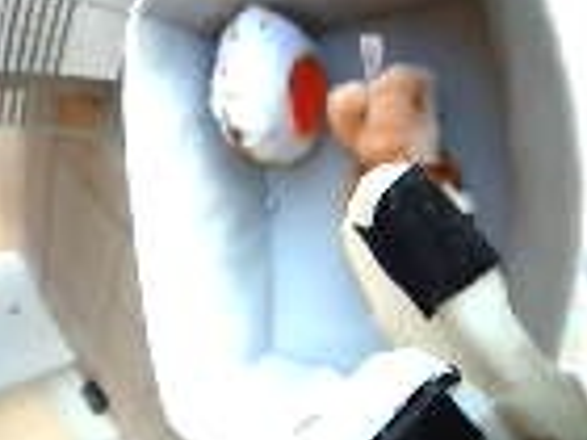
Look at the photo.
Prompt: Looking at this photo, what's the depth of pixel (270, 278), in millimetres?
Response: About 329 mm.

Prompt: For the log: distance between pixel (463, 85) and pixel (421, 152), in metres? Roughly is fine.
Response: About 0.07 m.

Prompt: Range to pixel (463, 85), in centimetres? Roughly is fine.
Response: About 22 cm.

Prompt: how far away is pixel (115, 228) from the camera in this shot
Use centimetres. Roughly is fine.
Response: About 179 cm.

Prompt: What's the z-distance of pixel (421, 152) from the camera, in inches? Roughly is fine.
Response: About 8 in.

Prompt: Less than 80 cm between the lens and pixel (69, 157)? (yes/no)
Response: No.

